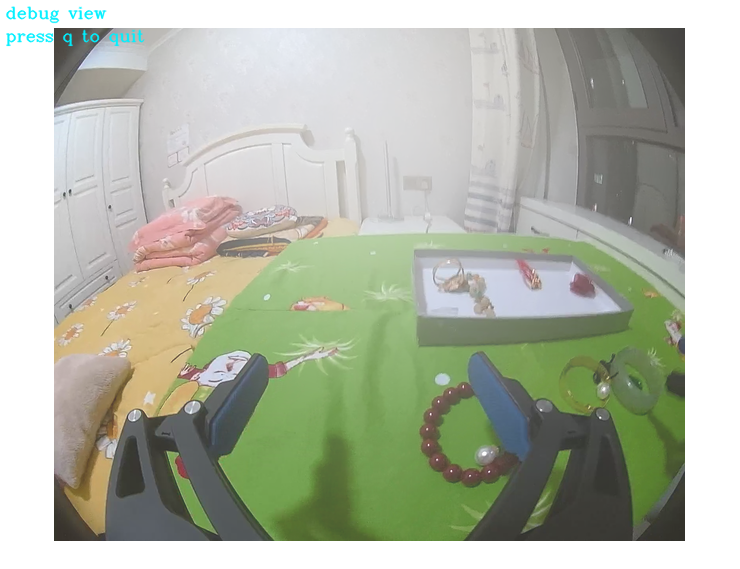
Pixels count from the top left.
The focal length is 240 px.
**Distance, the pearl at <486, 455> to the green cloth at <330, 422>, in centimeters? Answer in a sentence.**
I'd say 10.6 centimeters.

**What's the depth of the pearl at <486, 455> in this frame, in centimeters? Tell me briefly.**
Close to 10.7 centimeters.

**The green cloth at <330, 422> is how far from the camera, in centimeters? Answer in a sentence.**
Its depth is about 14.9 centimeters.

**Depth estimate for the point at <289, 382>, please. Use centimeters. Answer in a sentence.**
Its depth is about 18.2 centimeters.

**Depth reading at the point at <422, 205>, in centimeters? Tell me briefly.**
Maybe 139.6 centimeters.

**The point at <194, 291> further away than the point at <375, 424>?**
Yes.

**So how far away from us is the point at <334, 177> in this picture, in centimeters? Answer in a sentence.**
The point at <334, 177> sits about 130.6 centimeters away.

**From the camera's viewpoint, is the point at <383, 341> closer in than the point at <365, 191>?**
Yes.

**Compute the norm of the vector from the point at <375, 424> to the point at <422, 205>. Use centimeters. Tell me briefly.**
approx 141.7 centimeters

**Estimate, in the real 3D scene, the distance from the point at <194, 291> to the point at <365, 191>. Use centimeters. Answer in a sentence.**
It comes to 107.1 centimeters.

